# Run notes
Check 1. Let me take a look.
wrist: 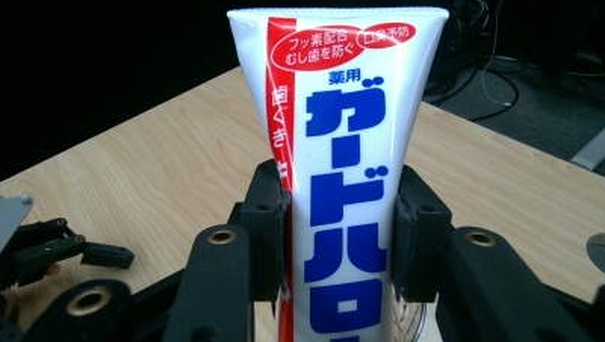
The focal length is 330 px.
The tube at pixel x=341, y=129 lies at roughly 8.2 centimetres from the camera.
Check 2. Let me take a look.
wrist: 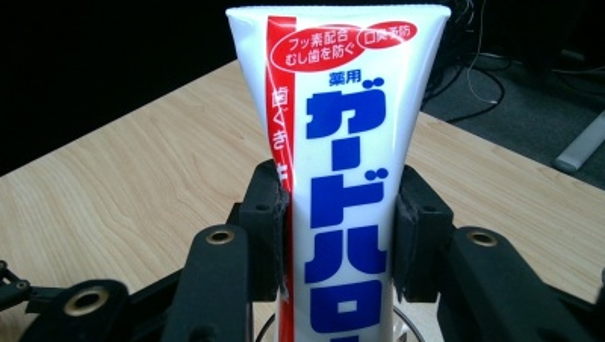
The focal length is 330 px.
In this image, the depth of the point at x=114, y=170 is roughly 38.5 centimetres.
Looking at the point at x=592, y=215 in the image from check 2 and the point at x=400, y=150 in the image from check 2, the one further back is the point at x=592, y=215 in the image from check 2.
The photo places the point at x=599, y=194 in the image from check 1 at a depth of 30.4 centimetres.
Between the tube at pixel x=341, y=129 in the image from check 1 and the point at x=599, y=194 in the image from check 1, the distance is 35.1 centimetres.
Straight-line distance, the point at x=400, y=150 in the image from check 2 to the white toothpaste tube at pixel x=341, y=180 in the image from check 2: 1.7 centimetres.
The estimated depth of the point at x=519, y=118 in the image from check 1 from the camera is 136.9 centimetres.
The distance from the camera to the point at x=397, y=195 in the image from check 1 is 8.6 centimetres.
